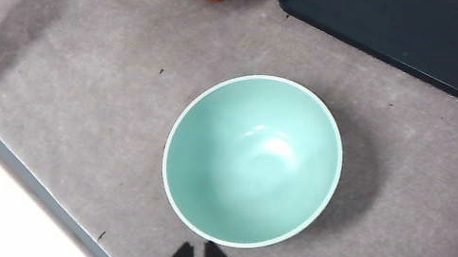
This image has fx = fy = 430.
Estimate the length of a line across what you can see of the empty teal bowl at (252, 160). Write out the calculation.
Real span: about 11.6 cm
Opposite edges: (165, 151), (340, 171)
Span in the image = sqrt((340 - 165)^2 + (171 - 151)^2) = 176 px
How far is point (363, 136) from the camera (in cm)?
31.5
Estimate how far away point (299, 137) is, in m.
0.312
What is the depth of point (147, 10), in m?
0.430
